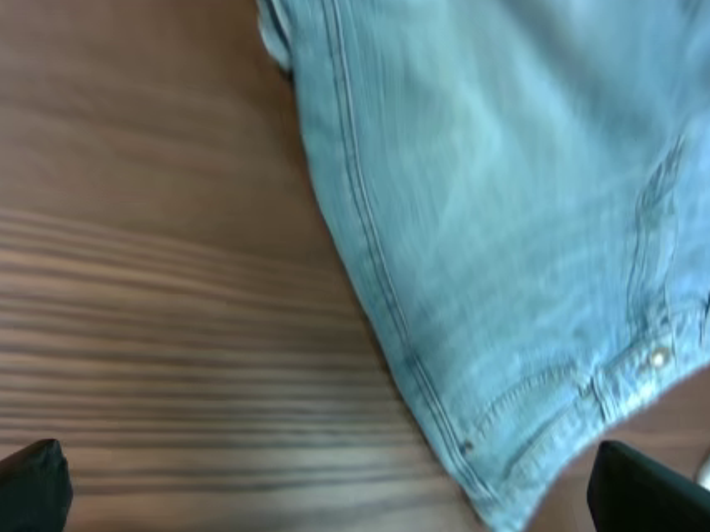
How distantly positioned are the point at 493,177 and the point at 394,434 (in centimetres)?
15.5

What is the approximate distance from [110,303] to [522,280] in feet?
0.769

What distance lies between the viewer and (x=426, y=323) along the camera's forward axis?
0.300 meters

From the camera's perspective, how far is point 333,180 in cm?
25.1

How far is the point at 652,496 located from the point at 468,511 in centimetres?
30.7

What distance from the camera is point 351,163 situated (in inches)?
10.03

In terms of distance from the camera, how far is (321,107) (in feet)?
0.790

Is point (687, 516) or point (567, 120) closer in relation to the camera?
point (687, 516)

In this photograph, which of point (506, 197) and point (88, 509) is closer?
point (88, 509)

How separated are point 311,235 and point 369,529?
181mm

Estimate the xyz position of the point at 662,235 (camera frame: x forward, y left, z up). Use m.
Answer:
(0.402, -0.224, 0.022)

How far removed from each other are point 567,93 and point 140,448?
0.296m

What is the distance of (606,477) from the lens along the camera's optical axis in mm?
92

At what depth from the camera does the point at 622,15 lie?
32.9 centimetres

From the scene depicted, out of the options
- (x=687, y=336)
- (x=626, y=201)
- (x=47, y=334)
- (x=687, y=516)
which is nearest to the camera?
(x=687, y=516)

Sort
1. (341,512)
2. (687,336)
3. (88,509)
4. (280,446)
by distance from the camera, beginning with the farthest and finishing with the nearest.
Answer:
1. (687,336)
2. (341,512)
3. (280,446)
4. (88,509)

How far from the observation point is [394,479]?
314 millimetres

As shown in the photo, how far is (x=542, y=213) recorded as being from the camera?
1.081 ft

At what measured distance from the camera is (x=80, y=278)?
20.4cm

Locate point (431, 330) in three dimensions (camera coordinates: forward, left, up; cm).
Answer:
(30.3, -4.2, -3.6)

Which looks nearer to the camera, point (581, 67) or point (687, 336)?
point (581, 67)

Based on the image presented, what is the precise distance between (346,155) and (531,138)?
0.398 feet

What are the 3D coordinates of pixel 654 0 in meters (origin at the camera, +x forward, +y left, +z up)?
(0.341, -0.185, 0.164)
